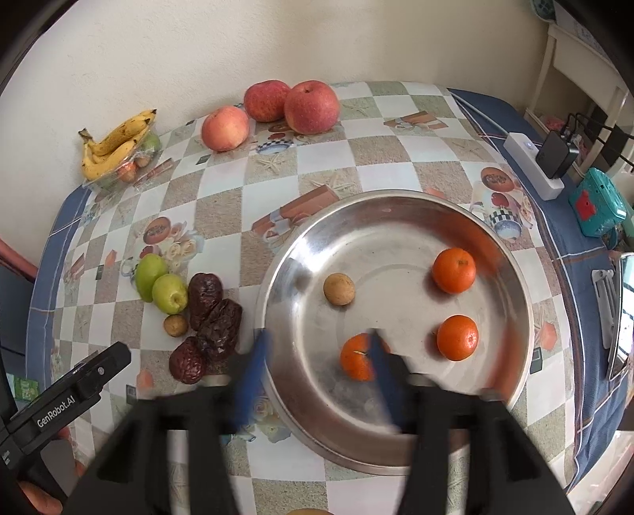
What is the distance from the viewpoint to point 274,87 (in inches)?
11.07

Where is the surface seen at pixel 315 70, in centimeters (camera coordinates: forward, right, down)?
(33.0, 0.0, -36.7)

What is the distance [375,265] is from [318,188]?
103 millimetres

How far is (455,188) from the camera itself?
0.751ft

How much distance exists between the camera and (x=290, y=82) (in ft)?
1.152

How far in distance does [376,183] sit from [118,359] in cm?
28.5

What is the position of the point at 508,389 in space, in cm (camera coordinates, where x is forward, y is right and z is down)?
(13.2, 15.4, 9.4)

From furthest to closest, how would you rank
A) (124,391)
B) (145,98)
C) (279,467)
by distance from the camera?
(145,98) > (124,391) > (279,467)

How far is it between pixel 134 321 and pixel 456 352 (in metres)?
0.333

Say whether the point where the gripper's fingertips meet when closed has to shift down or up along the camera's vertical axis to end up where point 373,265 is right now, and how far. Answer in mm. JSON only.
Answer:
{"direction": "up", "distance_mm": 43}

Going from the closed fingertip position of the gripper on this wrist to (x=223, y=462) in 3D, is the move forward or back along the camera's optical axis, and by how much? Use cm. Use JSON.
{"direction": "back", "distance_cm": 8.4}

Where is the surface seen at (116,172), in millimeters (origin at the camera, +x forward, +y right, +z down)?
(308, -367, -183)

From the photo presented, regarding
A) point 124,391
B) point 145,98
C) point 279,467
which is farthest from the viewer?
point 145,98

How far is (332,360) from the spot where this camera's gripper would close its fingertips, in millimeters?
72

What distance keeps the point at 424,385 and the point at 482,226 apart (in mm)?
177

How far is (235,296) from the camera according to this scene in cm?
22.4

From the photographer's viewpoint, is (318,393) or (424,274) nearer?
(318,393)

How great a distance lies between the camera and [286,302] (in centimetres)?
19.8

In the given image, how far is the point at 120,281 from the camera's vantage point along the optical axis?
0.255 metres

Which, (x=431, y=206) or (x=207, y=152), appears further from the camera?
(x=207, y=152)

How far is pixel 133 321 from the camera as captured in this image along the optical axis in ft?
0.755

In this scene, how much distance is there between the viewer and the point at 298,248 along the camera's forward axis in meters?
0.201

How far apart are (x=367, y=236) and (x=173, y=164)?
337 millimetres

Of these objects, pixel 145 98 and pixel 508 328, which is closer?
pixel 508 328

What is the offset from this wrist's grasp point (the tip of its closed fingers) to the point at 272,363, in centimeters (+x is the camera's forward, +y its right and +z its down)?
(4.0, -3.3, 3.1)

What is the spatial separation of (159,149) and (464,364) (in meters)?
0.579

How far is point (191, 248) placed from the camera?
254 millimetres
